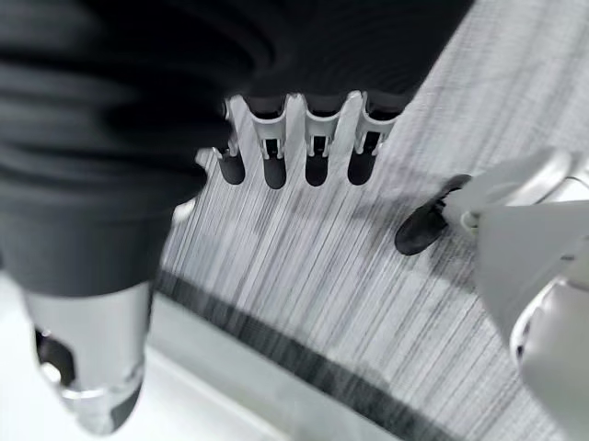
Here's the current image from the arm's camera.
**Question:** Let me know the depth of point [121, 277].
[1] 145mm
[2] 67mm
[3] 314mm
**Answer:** 2

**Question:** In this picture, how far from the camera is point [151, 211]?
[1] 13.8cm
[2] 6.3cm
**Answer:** 2

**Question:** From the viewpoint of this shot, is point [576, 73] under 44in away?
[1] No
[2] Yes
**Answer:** 2

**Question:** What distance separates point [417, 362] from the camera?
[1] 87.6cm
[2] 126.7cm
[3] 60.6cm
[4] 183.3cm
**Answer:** 3

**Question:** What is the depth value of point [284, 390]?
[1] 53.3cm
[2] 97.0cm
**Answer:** 1

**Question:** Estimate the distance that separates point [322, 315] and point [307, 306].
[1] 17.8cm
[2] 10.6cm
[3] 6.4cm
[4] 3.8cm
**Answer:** 4

